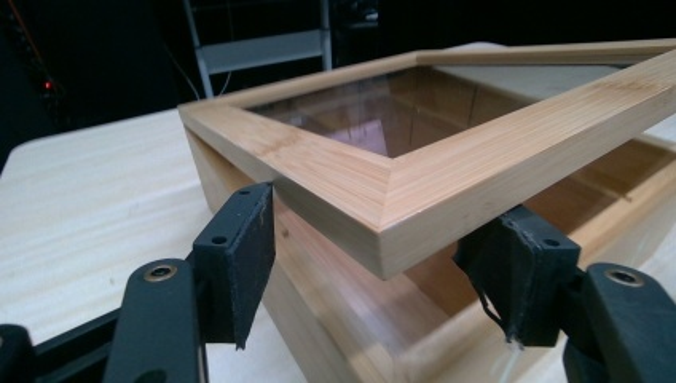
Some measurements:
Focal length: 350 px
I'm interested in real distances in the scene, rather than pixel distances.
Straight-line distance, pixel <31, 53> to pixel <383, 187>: 213.3 cm.
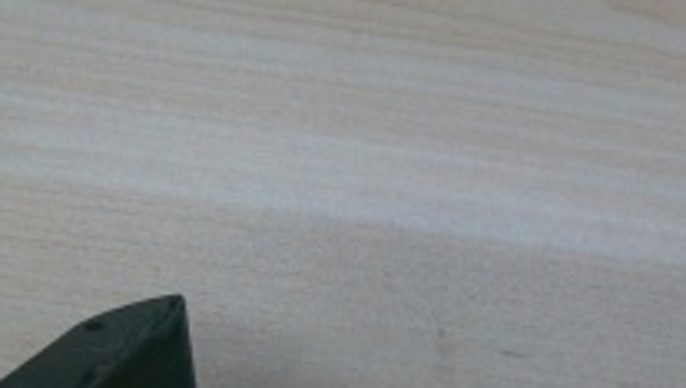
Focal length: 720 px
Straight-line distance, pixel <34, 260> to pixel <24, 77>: 4.4 cm.
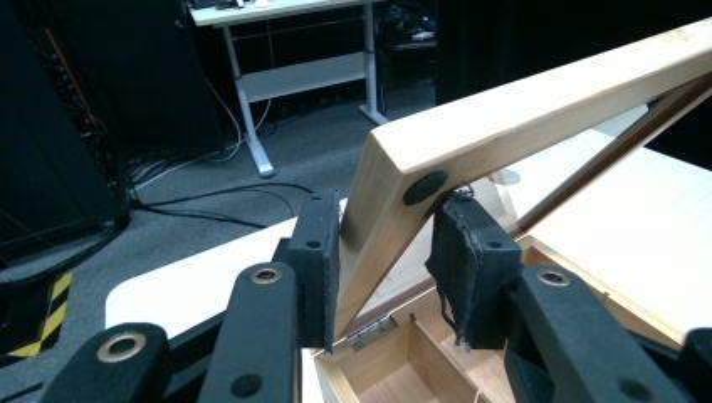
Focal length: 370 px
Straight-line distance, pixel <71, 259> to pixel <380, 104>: 174.3 cm.
